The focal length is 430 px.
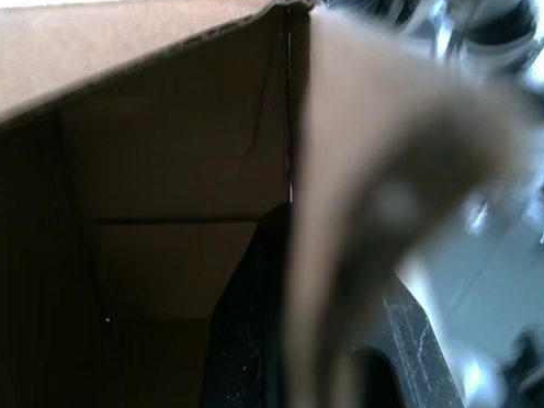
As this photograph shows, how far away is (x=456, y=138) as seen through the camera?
4.9 centimetres

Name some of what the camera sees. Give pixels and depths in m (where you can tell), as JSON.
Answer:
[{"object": "box", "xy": [128, 150]}, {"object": "cardboard wall", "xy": [346, 193], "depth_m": 0.060}]

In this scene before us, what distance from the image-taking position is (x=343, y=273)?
0.064m

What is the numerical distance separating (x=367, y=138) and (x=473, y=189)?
15 mm

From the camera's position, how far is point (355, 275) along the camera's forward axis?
0.208 ft

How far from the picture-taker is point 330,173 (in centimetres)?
6.3

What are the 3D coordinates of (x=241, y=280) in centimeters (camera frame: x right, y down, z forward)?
(-0.5, 1.3, 7.3)

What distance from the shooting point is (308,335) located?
64 mm

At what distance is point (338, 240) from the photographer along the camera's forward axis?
63mm

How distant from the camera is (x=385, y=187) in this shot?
2.19 inches

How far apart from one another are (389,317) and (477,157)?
0.089 feet

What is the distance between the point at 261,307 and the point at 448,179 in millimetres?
33

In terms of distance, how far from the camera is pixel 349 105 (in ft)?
0.202

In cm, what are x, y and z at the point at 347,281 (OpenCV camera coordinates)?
(1.1, 1.1, 6.4)
